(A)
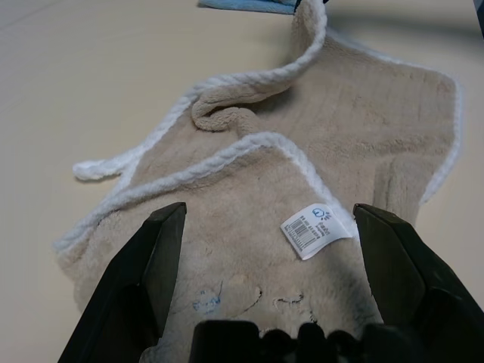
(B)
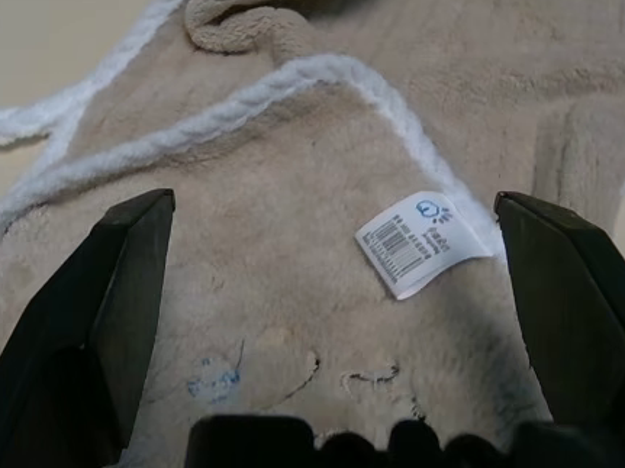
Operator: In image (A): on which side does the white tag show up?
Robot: right
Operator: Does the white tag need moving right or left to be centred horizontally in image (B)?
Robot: left
